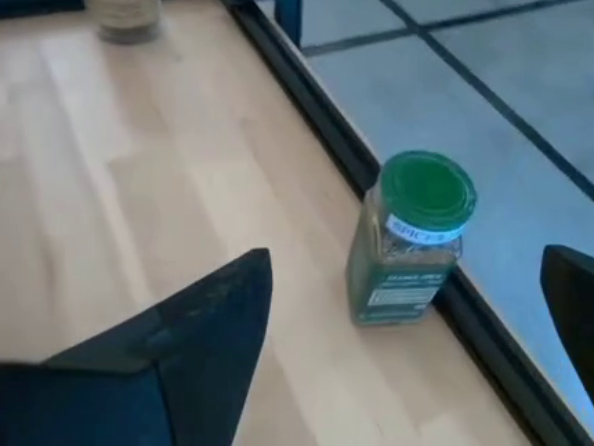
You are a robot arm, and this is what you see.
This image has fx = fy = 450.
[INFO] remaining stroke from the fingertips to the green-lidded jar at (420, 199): 0.08 meters
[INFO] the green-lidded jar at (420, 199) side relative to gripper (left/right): right
